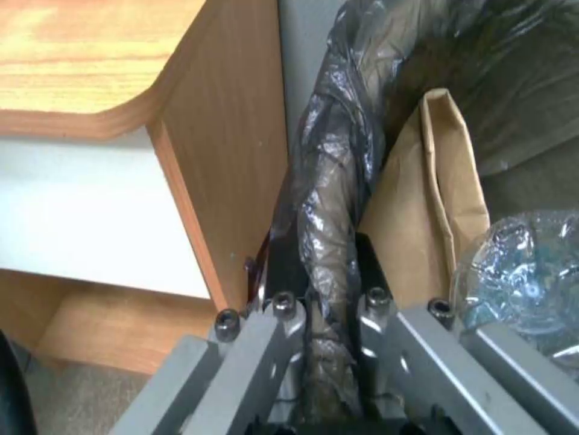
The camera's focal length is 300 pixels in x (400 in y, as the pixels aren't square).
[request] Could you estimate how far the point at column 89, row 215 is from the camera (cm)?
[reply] 26.9
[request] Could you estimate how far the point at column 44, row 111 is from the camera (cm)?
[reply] 17.4
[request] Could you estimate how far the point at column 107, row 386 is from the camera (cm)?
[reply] 58.2
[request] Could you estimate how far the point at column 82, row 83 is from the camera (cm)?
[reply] 18.3
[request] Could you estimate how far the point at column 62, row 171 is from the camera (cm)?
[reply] 23.7
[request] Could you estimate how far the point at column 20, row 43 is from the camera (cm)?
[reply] 21.7
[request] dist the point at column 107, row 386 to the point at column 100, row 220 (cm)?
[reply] 44.2
